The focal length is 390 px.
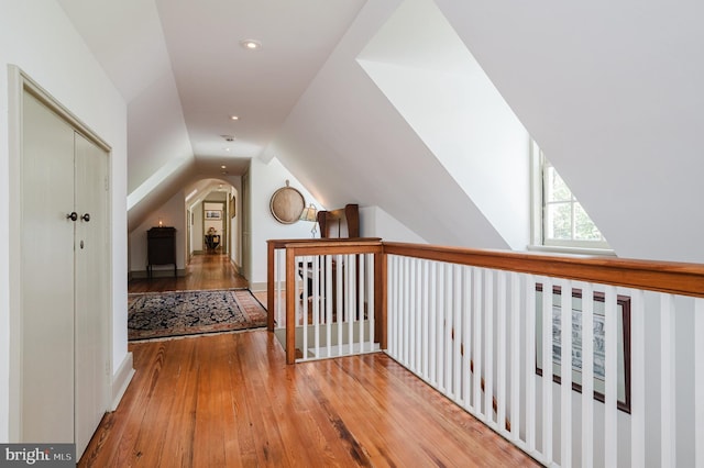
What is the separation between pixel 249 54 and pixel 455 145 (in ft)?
5.30

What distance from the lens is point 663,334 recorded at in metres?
1.21

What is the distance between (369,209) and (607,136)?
3089mm

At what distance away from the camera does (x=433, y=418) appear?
2074 mm

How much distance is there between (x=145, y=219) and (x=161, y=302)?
350 centimetres

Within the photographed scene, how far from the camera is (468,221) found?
3.25m

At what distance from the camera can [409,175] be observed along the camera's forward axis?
3.30m

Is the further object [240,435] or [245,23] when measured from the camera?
[245,23]

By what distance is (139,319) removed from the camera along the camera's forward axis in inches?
175

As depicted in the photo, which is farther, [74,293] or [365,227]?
[365,227]

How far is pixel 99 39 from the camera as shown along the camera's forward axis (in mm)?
1899

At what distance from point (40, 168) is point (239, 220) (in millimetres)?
7689

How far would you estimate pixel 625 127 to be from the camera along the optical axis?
5.51 feet

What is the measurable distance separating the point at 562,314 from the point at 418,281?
4.07 feet

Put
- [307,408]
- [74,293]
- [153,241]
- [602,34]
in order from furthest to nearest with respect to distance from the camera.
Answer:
[153,241], [307,408], [74,293], [602,34]

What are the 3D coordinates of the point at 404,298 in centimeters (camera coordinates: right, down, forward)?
(40, 49, 297)

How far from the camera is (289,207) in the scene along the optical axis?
681 cm

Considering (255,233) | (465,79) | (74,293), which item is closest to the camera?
(74,293)

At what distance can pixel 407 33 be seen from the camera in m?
2.24

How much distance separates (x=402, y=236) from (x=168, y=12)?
3.18 meters

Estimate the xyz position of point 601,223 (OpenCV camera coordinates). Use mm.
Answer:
(1396, -59, 2178)

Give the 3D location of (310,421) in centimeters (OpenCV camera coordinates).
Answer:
(-22, 99, 206)
